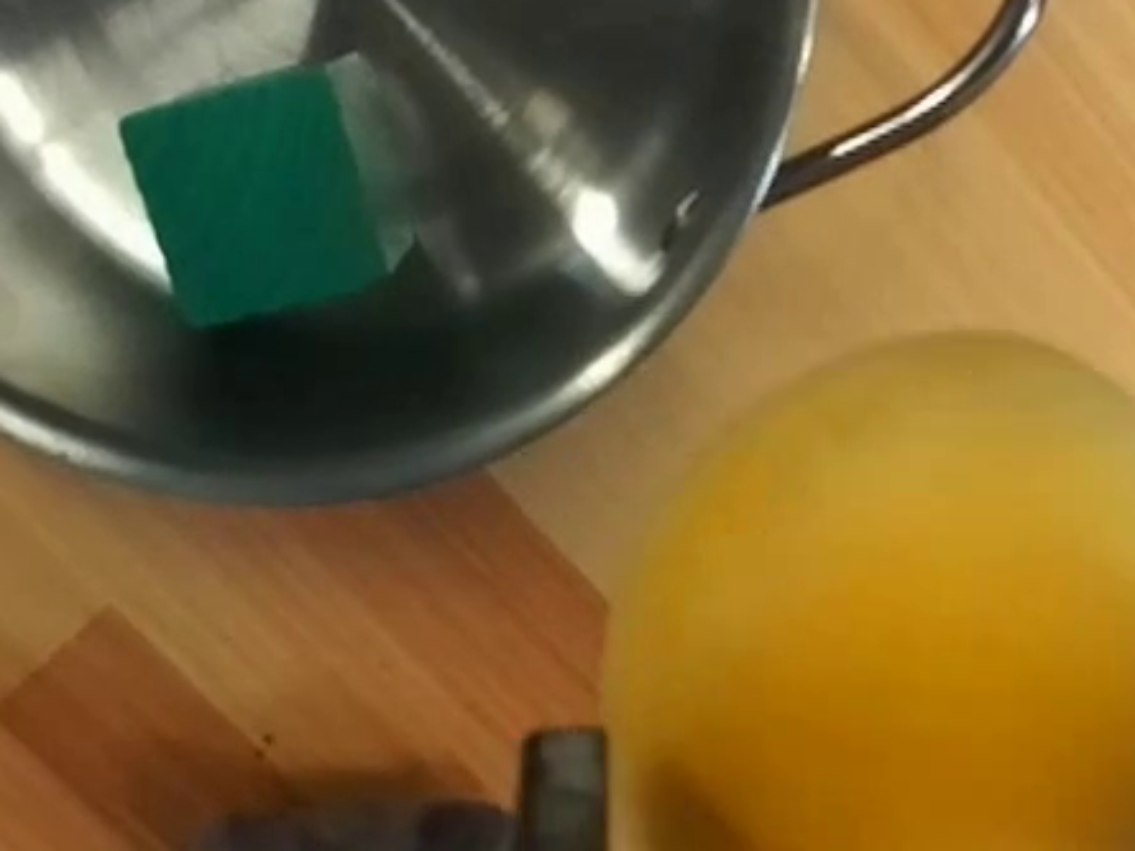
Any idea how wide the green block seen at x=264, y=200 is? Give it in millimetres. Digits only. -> 31
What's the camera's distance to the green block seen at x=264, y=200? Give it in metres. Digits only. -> 0.25
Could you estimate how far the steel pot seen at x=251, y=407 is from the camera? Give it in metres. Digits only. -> 0.25
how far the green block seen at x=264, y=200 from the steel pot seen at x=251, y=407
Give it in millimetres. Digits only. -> 28
